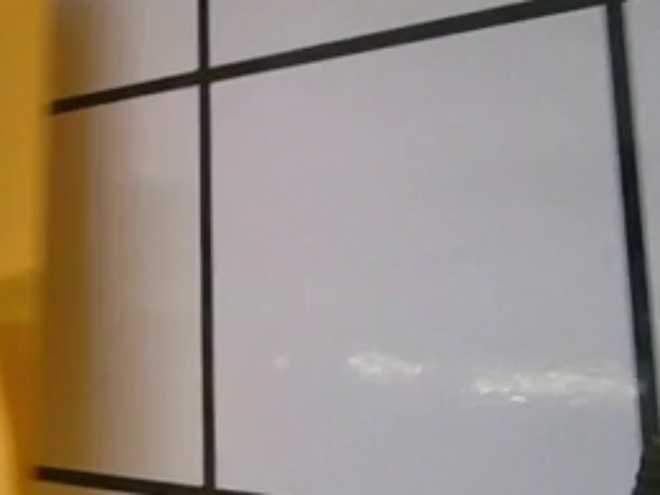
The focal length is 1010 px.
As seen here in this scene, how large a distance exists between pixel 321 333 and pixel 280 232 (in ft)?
0.082

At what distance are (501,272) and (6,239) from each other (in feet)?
0.379

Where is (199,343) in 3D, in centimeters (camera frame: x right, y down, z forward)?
(-3.2, 2.3, 24.3)

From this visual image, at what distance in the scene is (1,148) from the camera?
0.774 ft

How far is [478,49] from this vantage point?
206 mm

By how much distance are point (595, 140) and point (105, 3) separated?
140mm

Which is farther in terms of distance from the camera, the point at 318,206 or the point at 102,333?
the point at 102,333

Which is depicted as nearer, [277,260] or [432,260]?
[432,260]

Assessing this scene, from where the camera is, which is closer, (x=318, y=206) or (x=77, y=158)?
(x=318, y=206)

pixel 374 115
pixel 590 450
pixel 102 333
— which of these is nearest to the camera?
pixel 590 450

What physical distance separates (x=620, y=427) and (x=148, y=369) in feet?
0.374

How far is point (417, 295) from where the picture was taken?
0.212 meters

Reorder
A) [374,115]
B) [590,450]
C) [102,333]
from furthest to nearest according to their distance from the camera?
[102,333] > [374,115] > [590,450]

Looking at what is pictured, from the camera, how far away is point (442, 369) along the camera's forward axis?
0.208 m

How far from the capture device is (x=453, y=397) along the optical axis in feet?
0.680

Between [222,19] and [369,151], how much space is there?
5.5cm

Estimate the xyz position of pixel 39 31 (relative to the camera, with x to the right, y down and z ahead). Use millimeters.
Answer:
(-72, -54, 240)

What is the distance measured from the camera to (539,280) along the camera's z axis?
198 millimetres

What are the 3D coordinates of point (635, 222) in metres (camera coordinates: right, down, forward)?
(0.054, -0.005, 0.189)

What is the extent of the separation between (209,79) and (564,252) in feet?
0.319

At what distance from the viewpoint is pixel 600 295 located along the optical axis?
192 mm

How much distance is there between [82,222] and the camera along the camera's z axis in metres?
0.266

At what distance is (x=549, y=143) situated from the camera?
0.198m
